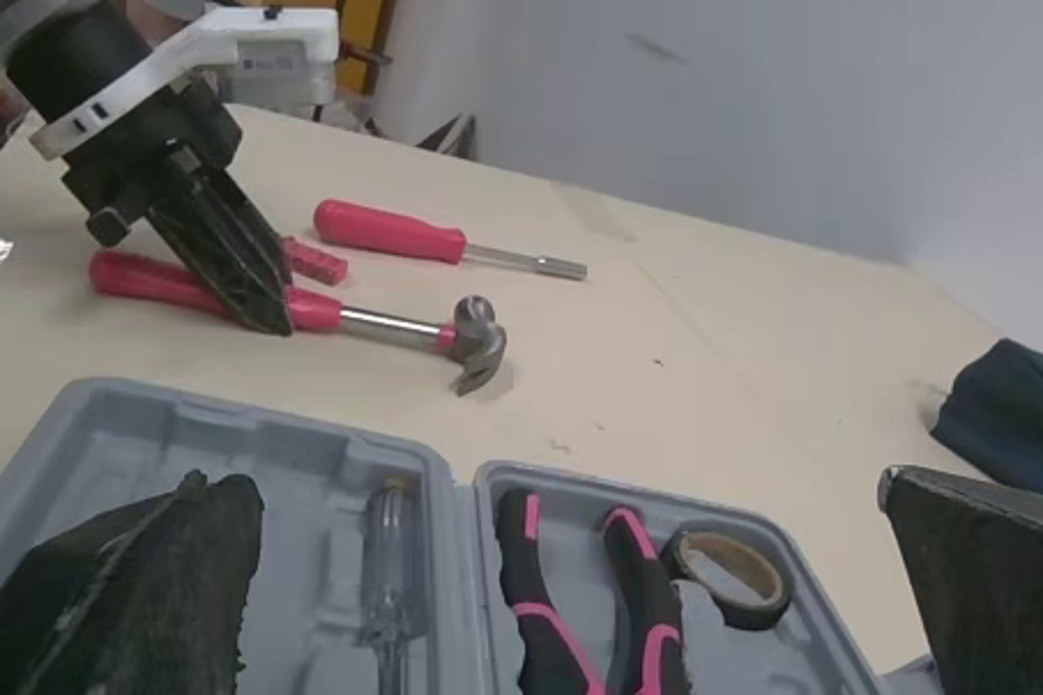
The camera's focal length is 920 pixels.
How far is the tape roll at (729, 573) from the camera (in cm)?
31.1
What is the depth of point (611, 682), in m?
0.246
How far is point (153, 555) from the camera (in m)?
0.073
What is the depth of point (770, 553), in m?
0.330
